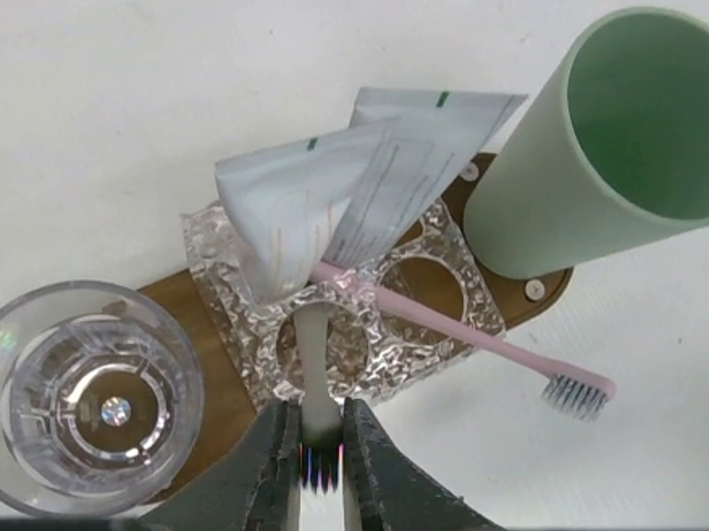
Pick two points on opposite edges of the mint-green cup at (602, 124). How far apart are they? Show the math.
True span ≈ 8.1 cm
Edges: (577, 39), (638, 246)
Span in the image = √((638 − 577)² + (246 − 39)²) = 216 px
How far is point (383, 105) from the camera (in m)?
0.177
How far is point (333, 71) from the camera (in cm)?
38.1
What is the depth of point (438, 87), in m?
0.391
